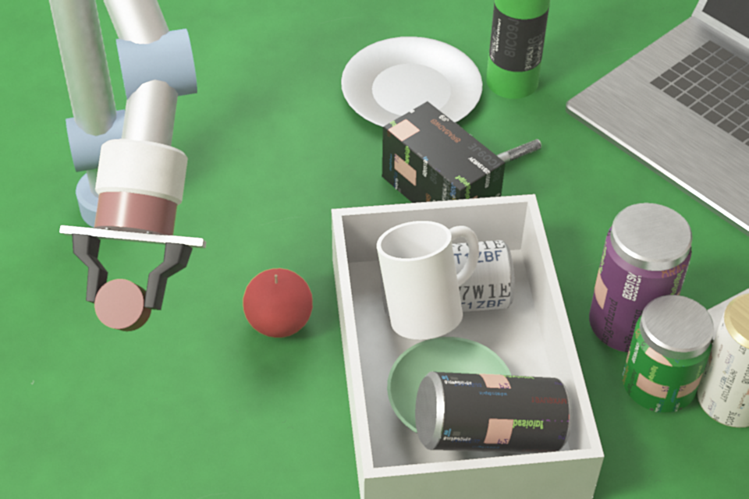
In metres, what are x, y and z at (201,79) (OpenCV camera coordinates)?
(-0.199, -0.195, 1.475)

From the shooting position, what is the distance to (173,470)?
3.730ft

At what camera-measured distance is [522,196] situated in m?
1.257

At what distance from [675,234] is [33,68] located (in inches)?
30.34

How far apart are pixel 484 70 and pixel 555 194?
0.682ft

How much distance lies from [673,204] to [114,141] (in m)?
0.623

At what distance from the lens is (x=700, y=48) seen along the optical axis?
1501 millimetres

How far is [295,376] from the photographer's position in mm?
1204

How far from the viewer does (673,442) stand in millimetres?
1162

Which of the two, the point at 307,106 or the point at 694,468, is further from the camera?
the point at 307,106

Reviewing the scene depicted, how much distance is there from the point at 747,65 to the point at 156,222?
2.591 ft

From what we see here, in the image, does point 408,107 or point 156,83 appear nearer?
point 156,83

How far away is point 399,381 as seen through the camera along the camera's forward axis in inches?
46.44

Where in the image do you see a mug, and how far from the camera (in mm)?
(424, 279), 1118 mm

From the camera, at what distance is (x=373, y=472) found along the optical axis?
1052 millimetres

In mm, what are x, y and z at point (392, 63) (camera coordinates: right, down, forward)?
(20, -216, 1489)

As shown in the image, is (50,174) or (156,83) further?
(50,174)

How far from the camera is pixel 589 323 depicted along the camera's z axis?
125.0 centimetres
